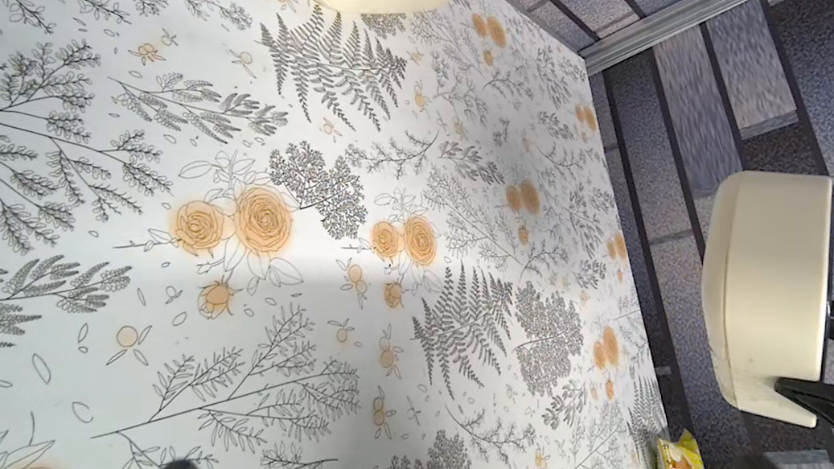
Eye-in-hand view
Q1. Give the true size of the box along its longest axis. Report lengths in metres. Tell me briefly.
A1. The physical length of the box comes to roughly 0.17 meters.

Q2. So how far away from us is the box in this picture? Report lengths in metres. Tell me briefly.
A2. The box lies at roughly 0.34 meters from the camera.

